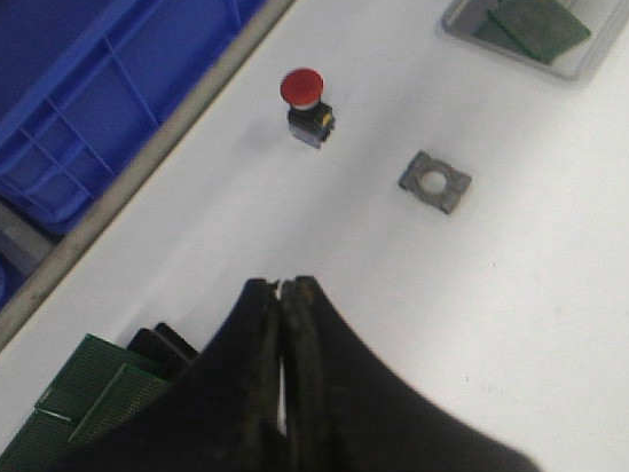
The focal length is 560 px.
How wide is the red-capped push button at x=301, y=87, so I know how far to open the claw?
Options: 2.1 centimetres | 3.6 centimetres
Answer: 3.6 centimetres
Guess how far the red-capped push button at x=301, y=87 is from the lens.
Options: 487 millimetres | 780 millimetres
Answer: 487 millimetres
